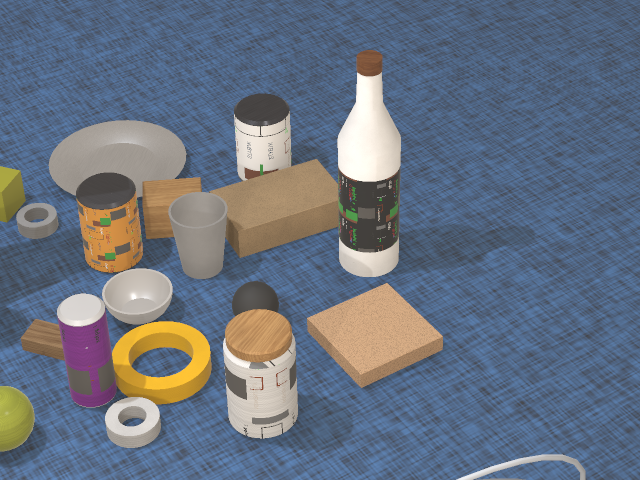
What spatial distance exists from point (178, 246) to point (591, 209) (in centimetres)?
55.0

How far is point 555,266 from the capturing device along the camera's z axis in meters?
1.922

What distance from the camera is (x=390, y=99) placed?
7.285ft

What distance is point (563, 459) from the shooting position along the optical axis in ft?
4.185

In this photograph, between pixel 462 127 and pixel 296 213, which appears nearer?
pixel 296 213

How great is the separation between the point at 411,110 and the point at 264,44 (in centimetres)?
28.6

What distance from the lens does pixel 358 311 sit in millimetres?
1827

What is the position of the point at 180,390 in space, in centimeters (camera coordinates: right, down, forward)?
(-15.9, 17.2, 173.9)

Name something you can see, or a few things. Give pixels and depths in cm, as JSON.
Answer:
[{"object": "plate", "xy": [118, 153], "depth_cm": 212.1}]

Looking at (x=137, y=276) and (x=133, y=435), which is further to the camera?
(x=137, y=276)

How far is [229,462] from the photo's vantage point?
1673mm

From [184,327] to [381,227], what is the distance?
0.271 m

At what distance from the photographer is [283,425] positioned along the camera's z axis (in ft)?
5.547

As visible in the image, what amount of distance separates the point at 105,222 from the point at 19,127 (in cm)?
38.1

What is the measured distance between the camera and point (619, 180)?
2.059 m

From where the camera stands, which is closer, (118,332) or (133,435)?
(133,435)

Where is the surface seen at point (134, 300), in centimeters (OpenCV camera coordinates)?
(-22.9, 7.5, 187.9)

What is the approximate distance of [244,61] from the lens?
230.7 centimetres
